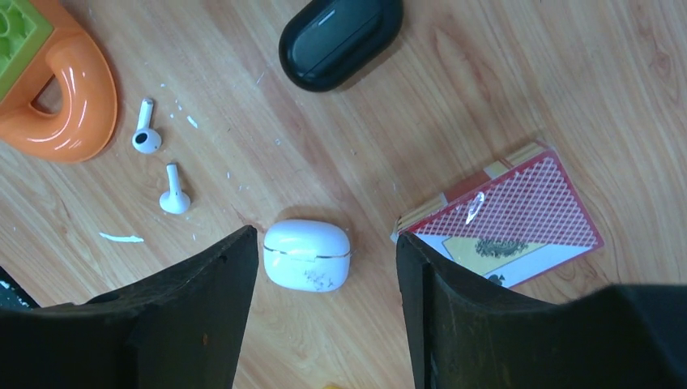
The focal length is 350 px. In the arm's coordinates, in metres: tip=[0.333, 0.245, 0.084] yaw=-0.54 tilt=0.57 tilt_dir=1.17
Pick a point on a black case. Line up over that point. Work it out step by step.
Black case: at (337, 34)
Spot straight below the gripper: (341, 187)
Gap right in the picture ~ 0.001 m
Gap up in the picture ~ 0.084 m
Picture right, in the arm's axes = (cos(yaw), sin(yaw)) = (cos(-0.54), sin(-0.54)) = (0.858, -0.514)
Picture up, in the arm's axes = (-sin(yaw), cos(yaw)) = (0.514, 0.858)
Move = gap right * picture right + gap up * picture up = 0.001 * (0.858, -0.514) + 0.084 * (0.514, 0.858) = (0.044, 0.072) m
Target = tip + move = (0.333, 0.245) + (0.044, 0.072) = (0.377, 0.317) m
Distance to move = sqrt(0.044**2 + 0.072**2) = 0.084 m
Lined up before the move (within 0.02 m)? 0.084 >= 0.02, so no
